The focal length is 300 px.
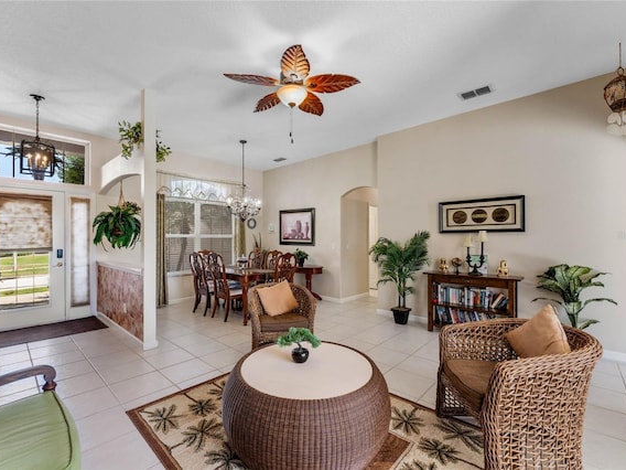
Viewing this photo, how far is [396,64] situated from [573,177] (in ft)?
7.88

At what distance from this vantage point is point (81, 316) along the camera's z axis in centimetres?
474

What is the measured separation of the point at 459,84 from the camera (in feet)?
11.3

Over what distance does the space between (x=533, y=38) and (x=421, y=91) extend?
3.66 feet

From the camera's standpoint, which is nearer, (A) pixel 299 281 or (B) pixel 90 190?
(B) pixel 90 190

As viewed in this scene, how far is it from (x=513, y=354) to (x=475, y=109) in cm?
334

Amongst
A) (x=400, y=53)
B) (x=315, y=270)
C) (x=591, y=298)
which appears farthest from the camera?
(x=315, y=270)

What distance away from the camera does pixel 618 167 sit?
10.6ft

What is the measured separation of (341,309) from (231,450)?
3.85m

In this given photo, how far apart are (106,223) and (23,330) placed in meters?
2.16

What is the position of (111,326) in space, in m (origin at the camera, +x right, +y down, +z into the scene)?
(-2.93, 1.32, 4.25)

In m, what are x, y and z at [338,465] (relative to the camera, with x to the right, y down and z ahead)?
(0.13, 1.15, 1.49)

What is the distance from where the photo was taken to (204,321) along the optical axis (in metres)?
4.59

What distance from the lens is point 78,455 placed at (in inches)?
47.9

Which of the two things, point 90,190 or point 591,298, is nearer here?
point 591,298

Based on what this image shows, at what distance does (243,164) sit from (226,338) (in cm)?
413

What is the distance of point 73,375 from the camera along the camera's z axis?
2.77 m

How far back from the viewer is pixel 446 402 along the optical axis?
221 centimetres

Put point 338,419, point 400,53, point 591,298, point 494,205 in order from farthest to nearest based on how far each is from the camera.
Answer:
point 494,205, point 591,298, point 400,53, point 338,419

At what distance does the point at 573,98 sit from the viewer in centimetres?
348

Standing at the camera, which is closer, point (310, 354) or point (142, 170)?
point (310, 354)

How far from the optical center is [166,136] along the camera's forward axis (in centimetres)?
500

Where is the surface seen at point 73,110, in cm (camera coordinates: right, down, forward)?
(-323, -167, 393)
